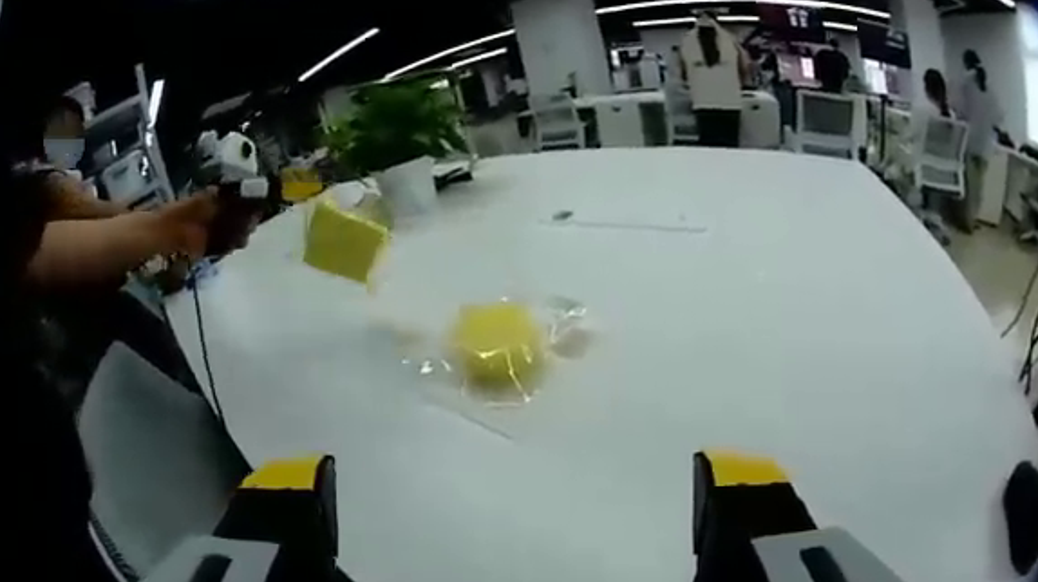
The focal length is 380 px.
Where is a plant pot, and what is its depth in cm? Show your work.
Position in the image: (411, 188)
Endpoints: (383, 199), (432, 180)
Apparent size = √((432 - 383)² + (199 - 180)²) = 53 px
True size ≈ 12.8 cm
Depth = focal length × true size / apparent size = 380 × 12.8 / 53 = 91.8 cm
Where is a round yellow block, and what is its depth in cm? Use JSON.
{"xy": [498, 346], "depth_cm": 32.3}
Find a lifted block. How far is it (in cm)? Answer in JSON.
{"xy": [344, 239], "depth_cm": 36.0}
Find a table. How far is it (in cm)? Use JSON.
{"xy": [800, 335], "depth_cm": 28.2}
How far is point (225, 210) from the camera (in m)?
0.341
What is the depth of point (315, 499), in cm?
7.8
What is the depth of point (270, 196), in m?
0.350
